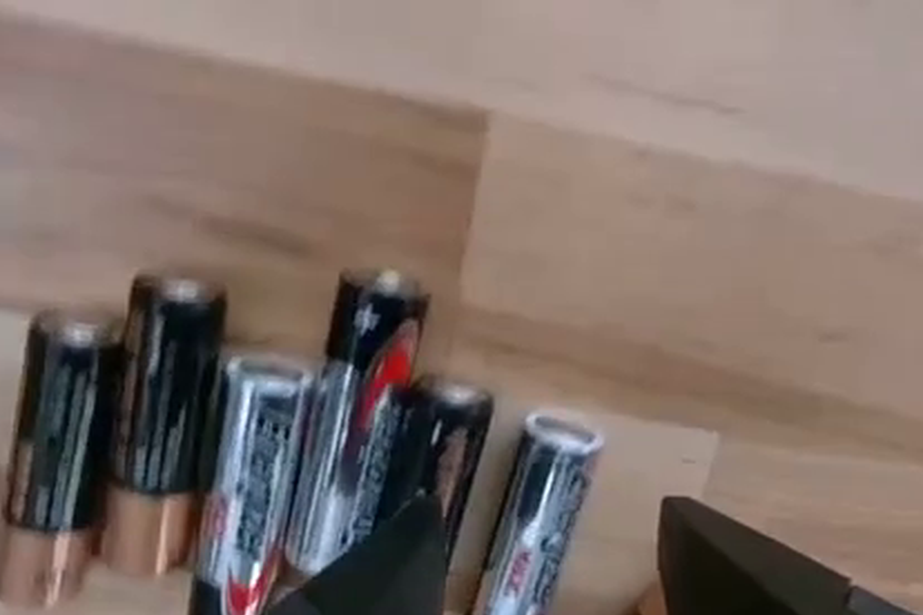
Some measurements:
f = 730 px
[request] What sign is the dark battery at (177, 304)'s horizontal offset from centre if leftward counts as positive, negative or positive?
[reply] Positive.
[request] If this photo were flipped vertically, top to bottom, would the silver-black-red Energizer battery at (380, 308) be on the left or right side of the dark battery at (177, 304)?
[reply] Right.
